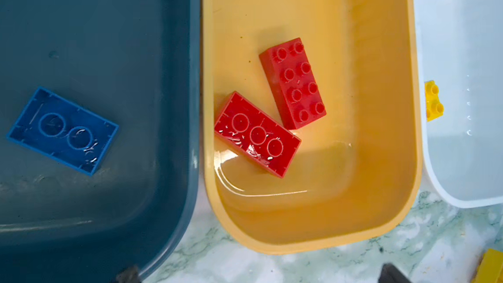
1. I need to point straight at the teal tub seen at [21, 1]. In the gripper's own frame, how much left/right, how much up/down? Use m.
0.146 to the left, then 0.061 up
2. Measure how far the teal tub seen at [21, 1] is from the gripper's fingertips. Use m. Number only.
0.209
